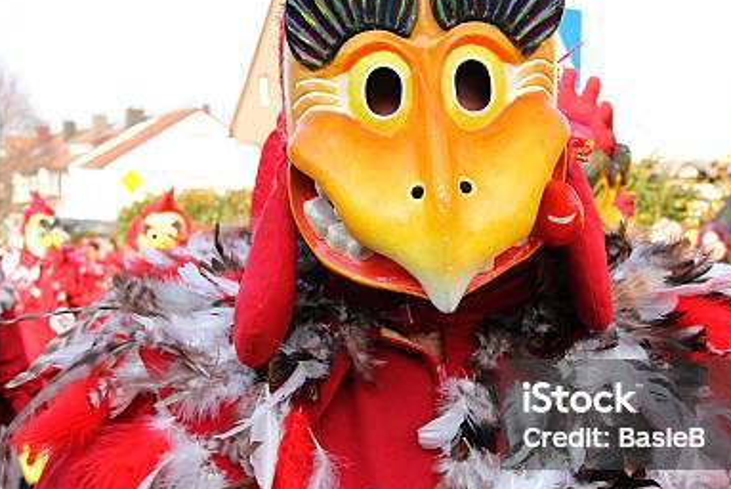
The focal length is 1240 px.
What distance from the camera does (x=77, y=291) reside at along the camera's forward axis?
10.9 m

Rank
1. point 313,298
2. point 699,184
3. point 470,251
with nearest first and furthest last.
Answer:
point 470,251 < point 313,298 < point 699,184

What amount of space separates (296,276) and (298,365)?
15 centimetres

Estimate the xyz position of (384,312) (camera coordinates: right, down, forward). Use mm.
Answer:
(30, 105, 1915)

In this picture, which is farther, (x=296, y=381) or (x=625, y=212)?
(x=625, y=212)

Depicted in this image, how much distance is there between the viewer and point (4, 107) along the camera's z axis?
41.6 meters

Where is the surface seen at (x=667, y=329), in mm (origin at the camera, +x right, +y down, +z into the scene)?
(480, 135, 1958)

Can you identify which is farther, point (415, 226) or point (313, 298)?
point (313, 298)

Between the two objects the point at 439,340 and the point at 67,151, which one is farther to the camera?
the point at 67,151

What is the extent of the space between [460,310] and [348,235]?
0.77 feet

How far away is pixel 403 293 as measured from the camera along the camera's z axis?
1774mm

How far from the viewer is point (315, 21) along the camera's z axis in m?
1.78

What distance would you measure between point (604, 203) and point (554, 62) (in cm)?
251

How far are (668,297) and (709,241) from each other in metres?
7.82

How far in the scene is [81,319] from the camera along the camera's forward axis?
2.11 metres

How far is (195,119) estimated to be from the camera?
195ft

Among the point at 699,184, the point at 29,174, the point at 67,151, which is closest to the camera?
the point at 699,184

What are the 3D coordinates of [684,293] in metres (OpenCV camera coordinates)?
(0.53, 0.08, 2.03)

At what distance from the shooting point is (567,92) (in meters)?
3.86

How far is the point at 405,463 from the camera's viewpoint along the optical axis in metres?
1.84

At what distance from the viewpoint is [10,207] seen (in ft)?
129

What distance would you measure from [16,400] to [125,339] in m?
4.14

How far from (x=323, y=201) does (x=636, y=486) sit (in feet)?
2.07
